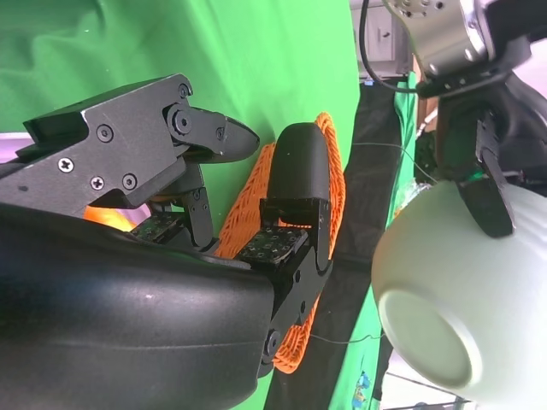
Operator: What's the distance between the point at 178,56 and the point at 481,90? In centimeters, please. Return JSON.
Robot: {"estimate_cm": 24.8}
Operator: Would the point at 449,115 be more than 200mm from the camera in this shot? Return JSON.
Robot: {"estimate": true}
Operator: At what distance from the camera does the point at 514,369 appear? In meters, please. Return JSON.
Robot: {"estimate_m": 0.214}
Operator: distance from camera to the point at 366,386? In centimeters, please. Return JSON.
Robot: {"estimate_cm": 93.9}
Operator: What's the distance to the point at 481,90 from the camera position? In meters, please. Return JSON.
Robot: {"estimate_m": 0.242}
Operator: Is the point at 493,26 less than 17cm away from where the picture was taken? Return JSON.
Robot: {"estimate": false}
